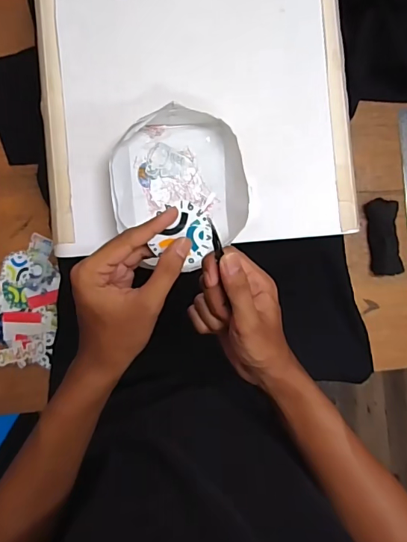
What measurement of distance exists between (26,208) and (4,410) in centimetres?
32.1

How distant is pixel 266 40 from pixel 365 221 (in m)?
0.349

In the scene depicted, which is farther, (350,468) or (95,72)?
(95,72)

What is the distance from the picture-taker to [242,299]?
375 millimetres

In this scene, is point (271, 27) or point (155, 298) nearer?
point (155, 298)

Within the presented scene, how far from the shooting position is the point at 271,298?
0.398 m

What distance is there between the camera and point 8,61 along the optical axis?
0.684m

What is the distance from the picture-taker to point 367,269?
0.755m

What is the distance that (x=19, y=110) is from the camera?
68.8 cm

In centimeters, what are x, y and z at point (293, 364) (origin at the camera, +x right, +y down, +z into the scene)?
(8.2, 8.5, 41.0)

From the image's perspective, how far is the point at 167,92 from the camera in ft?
1.810

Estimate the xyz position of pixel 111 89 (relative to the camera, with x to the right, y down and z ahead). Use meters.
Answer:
(-0.120, -0.237, 0.539)

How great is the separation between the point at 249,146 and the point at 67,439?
1.323 ft

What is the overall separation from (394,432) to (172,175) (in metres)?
1.456

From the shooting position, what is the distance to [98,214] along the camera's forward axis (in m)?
0.550

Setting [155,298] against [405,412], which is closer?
[155,298]

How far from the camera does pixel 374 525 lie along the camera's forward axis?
0.403m

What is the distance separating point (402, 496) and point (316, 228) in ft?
0.994

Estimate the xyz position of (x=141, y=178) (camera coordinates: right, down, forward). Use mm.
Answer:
(-79, -118, 536)

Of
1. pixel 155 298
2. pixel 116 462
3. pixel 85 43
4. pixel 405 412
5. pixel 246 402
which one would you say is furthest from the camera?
pixel 405 412

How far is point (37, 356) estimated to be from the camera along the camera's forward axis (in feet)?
2.258

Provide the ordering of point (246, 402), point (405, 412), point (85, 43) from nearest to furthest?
point (246, 402) < point (85, 43) < point (405, 412)

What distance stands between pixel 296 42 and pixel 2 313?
591 mm
